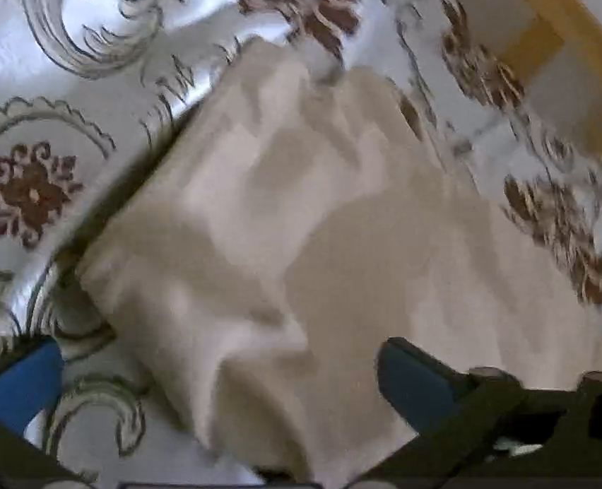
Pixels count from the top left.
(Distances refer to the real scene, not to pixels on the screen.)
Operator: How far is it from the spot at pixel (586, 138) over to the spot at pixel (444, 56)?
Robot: It's about 27.4 centimeters.
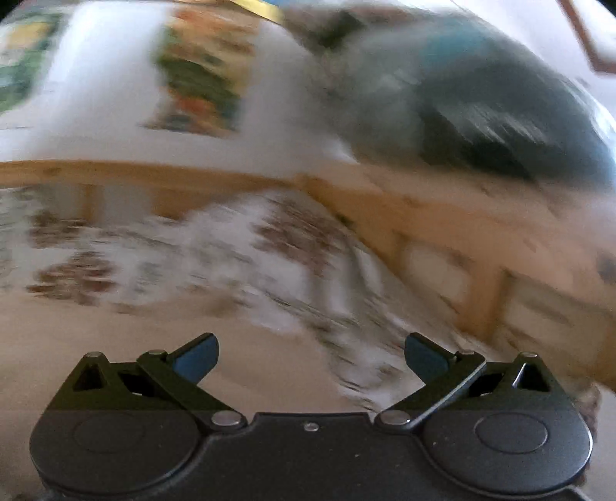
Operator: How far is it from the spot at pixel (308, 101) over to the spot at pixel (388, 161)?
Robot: It's about 40.0 centimeters.
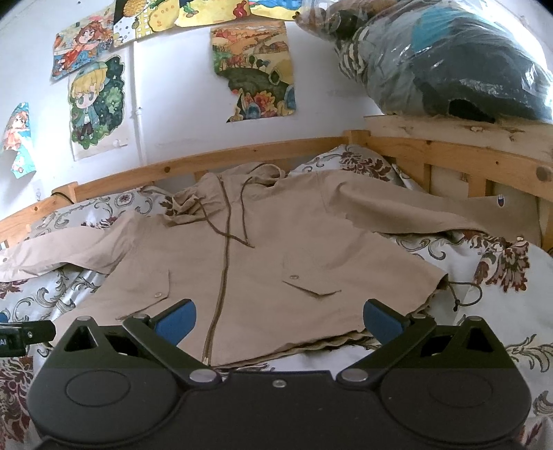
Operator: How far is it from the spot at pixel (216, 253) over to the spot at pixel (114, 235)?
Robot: It's about 26.1 centimeters.
